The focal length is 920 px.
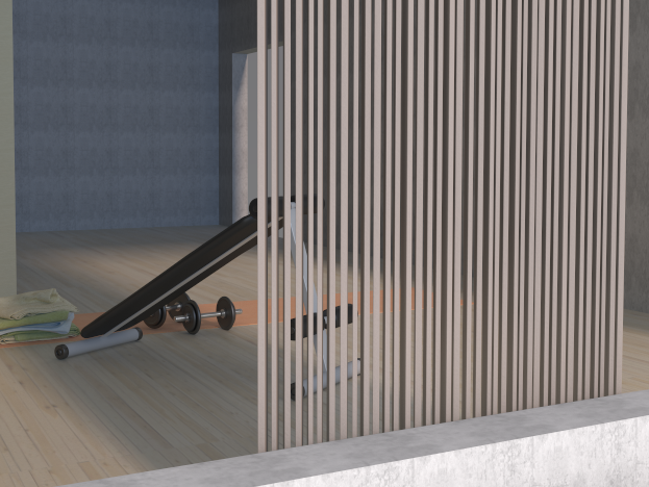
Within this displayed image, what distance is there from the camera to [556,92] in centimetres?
240

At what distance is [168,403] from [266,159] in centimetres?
163

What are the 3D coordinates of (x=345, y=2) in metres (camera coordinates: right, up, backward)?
(0.05, 0.55, -2.10)

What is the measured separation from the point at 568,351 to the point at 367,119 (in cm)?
88

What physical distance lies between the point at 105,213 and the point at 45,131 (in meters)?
1.16

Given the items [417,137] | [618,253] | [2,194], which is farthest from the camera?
[2,194]

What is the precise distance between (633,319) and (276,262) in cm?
353

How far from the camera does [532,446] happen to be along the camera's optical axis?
220 cm

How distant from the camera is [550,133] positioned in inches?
94.5

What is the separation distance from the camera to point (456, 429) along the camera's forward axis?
2248 mm

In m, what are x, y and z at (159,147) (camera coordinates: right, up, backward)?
(-1.95, 1.15, -10.95)

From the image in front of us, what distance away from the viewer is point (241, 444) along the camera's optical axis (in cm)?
296

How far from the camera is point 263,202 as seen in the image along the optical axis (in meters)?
2.05

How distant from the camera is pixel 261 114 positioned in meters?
2.03

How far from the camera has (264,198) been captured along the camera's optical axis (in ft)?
6.71

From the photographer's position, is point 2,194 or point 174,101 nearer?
point 2,194

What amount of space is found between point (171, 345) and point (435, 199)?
243 cm

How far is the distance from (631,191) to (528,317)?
126 inches

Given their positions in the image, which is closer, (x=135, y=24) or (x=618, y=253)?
(x=618, y=253)

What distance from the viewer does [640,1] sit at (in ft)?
17.0

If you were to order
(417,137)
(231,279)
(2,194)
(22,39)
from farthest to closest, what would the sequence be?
(22,39)
(231,279)
(2,194)
(417,137)

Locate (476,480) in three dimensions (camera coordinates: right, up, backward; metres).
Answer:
(0.35, -0.54, -2.13)

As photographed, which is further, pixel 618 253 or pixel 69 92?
pixel 69 92
